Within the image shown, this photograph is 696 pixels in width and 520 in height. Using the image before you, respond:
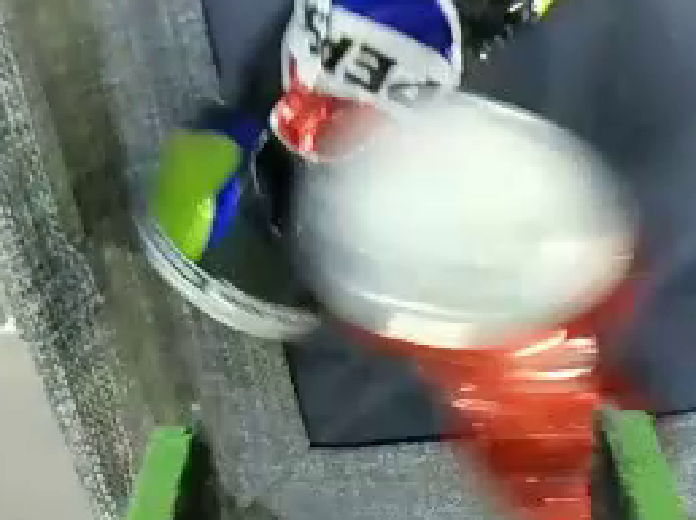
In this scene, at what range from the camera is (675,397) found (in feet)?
0.923

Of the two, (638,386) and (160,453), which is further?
(638,386)

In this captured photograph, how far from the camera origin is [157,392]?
0.255 metres

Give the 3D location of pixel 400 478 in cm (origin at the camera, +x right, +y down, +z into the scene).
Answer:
(1.6, 6.8, 30.1)

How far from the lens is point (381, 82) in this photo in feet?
0.660

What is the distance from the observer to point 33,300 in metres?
0.200

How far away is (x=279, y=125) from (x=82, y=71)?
0.179ft

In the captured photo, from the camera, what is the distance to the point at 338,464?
0.303m

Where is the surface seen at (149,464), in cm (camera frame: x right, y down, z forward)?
(-2.8, 2.9, 13.3)

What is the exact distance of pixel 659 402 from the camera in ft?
0.928

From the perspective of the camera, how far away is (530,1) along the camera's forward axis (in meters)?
0.189

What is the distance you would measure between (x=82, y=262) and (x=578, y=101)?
0.130 meters

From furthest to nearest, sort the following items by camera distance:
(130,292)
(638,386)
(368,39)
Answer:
(638,386) > (130,292) > (368,39)

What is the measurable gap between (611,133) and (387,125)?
0.078 meters

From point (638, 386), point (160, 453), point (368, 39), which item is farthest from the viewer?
point (638, 386)

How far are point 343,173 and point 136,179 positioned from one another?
7.2cm

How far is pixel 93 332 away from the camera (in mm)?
223

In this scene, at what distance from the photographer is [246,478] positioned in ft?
0.986

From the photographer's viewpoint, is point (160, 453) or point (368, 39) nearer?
point (160, 453)

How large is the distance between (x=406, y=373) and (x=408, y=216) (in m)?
0.101

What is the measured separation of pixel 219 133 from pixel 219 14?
0.032m

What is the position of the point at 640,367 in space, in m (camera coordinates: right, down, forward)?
(0.086, 0.032, 0.278)
